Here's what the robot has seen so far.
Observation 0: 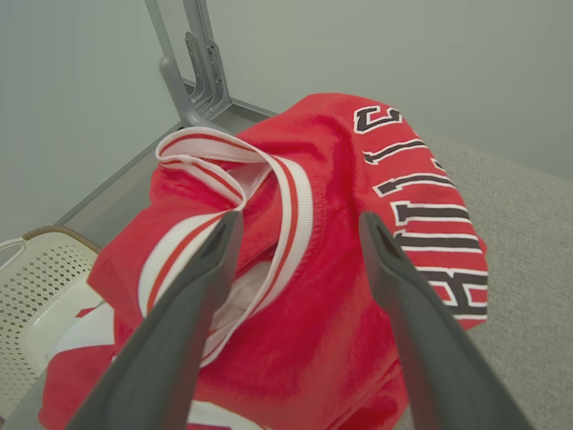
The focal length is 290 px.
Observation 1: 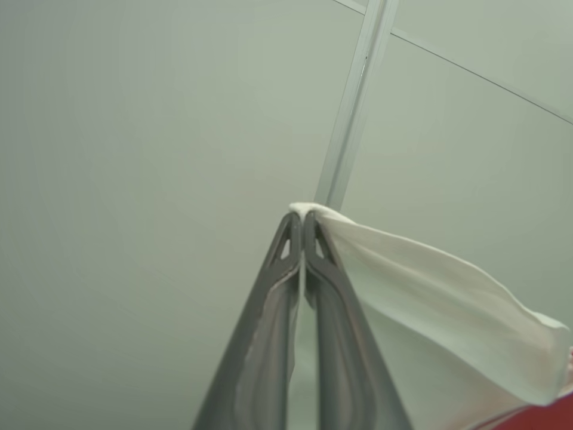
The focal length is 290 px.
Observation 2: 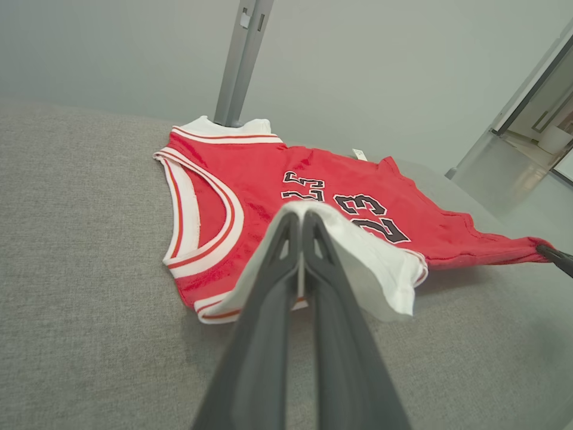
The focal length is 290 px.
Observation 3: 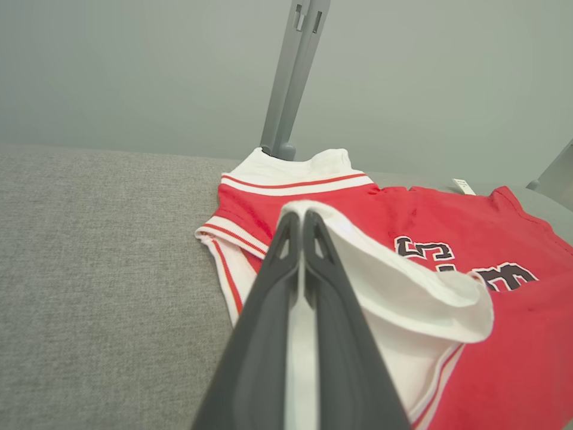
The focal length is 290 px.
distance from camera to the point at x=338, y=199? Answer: 268mm
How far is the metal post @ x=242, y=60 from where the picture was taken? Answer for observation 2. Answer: 671mm
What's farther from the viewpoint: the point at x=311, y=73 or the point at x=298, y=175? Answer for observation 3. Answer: the point at x=311, y=73
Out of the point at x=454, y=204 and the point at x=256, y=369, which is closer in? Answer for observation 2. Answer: the point at x=256, y=369
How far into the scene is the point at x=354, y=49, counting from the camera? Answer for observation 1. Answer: 637mm
